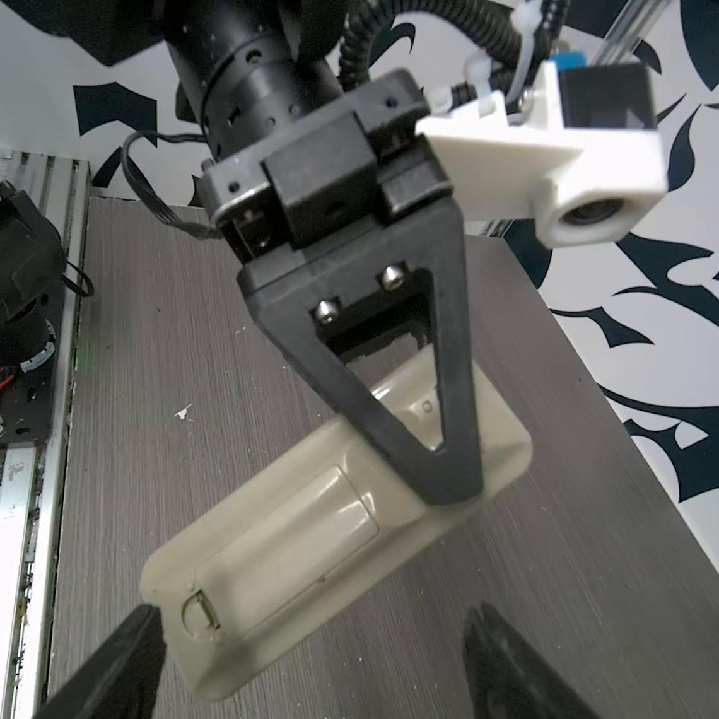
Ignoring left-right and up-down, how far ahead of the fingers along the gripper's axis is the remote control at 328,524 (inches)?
1.4 inches.
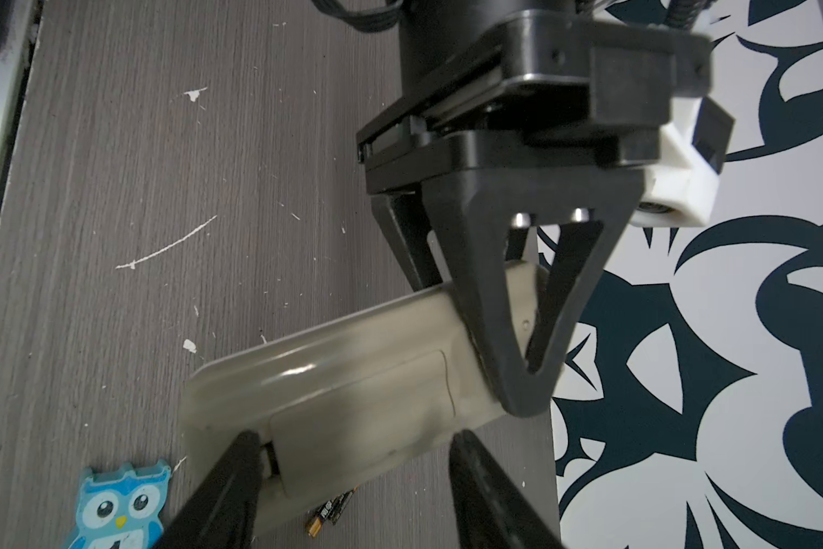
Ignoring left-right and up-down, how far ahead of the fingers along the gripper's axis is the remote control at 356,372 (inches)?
0.6 inches.
